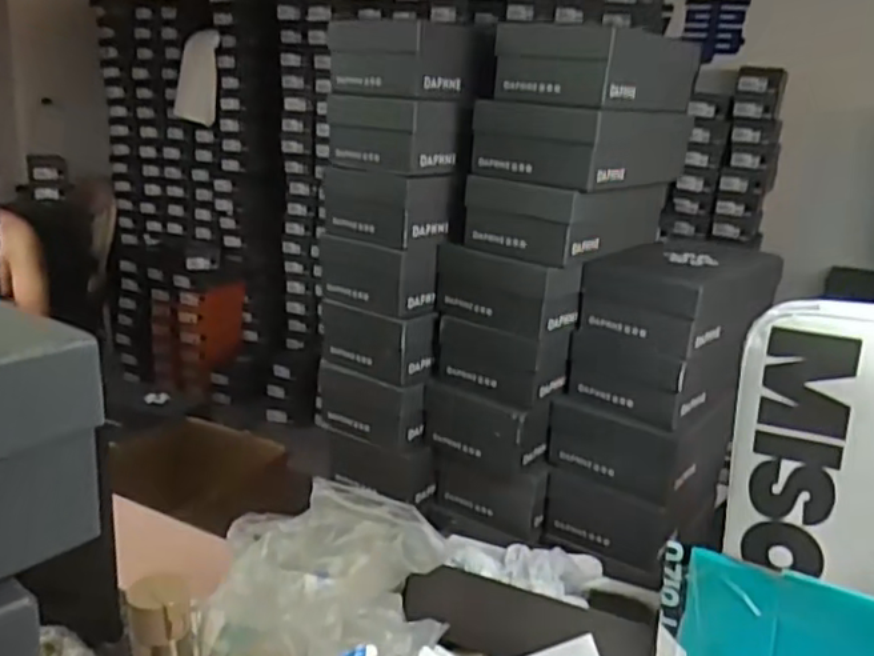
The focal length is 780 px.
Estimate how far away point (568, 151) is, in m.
1.024
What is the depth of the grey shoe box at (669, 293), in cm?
108.7
